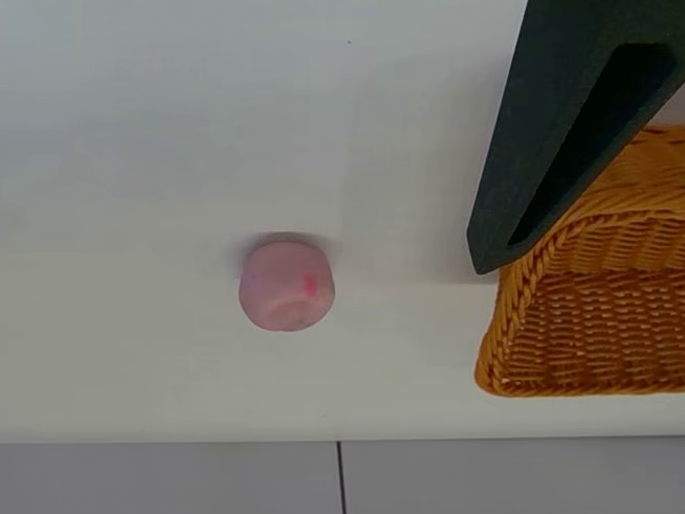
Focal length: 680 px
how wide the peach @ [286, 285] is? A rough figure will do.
6 centimeters.

